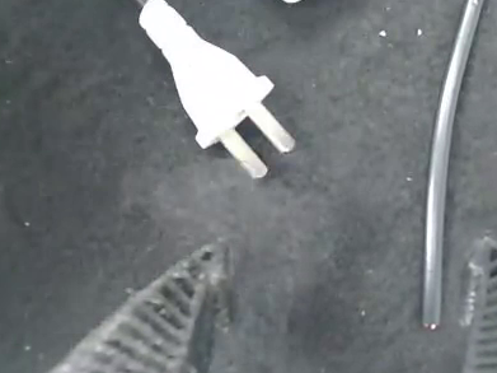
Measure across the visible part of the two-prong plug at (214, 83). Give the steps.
Real span ≈ 2.0 cm
Opposite edges: (181, 100), (247, 68)
Apparent span = √((247 − 181)² + (100 − 68)²) = 73 px
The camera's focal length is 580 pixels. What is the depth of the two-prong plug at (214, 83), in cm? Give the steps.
Distance from the camera = focal length × real span ÷ apparent span = 580 × 2.0 ÷ 73 = 15.9 cm
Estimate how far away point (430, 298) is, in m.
0.152
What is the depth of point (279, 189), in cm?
15.8
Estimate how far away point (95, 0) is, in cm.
16.5
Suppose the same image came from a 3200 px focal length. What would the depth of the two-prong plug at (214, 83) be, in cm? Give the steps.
Distance from the camera = focal length × real span ÷ apparent span = 3200 × 2.0 ÷ 73 = 87.7 cm
